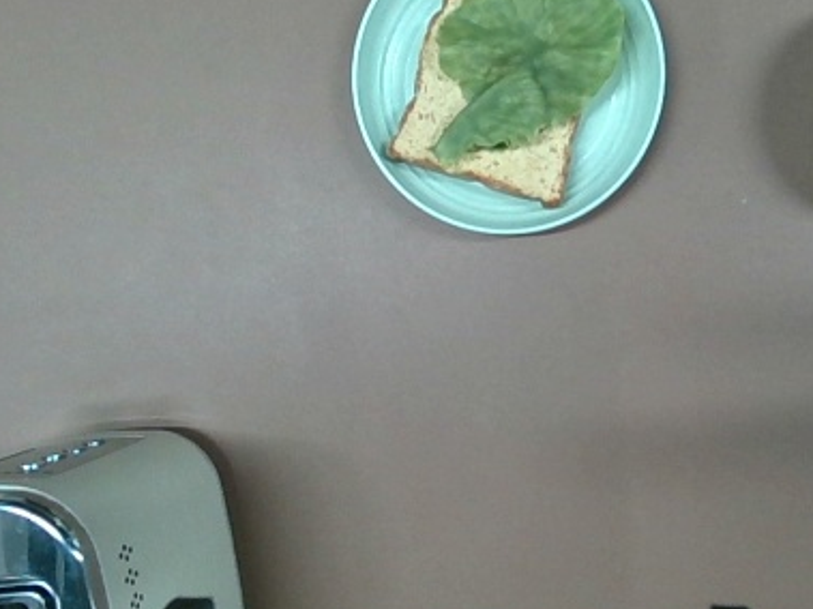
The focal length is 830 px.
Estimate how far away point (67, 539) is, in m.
0.412
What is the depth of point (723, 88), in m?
0.549
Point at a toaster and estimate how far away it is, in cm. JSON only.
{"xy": [39, 558], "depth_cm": 41.1}
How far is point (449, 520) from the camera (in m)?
0.578
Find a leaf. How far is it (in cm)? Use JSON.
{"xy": [530, 43], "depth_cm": 52.8}
